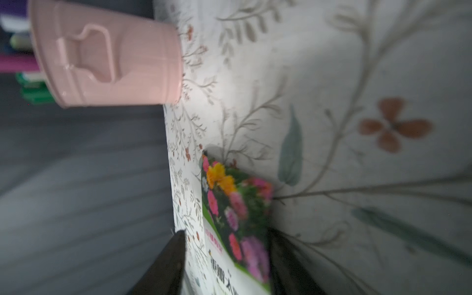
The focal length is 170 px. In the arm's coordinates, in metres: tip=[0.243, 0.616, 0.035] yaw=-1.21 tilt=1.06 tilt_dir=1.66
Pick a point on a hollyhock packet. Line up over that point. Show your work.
Hollyhock packet: pixel (236, 195)
Where the gripper would land: (233, 237)
Gap right in the image ~ 0.000 m
Gap up in the image ~ 0.025 m
Image right, in the arm's axes = (cos(yaw), sin(yaw)) = (cos(-1.21), sin(-1.21)) = (0.353, -0.936)
Image up, in the arm's axes = (-sin(yaw), cos(yaw)) = (0.936, 0.353)
Move = gap right * image right + gap up * image up = 0.000 * (0.353, -0.936) + 0.025 * (0.936, 0.353) = (0.023, 0.009) m
Goal = tip + move = (0.243, 0.616) + (0.023, 0.009) = (0.266, 0.625) m
Length of the move = sqrt(0.023**2 + 0.009**2) = 0.025 m
Lined up to begin with (within 0.02 m)? 0.025 >= 0.02, so no
